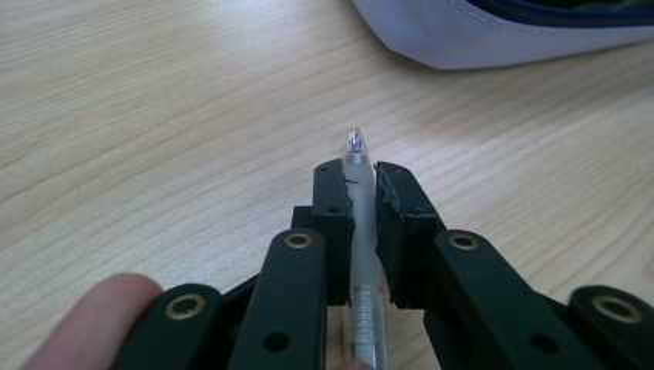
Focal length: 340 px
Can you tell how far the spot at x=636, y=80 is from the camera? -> I'd estimate 134 millimetres.
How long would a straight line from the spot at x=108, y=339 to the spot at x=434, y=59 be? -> 123 millimetres
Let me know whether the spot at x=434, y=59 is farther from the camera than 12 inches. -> No
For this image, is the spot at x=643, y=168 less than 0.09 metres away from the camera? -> No
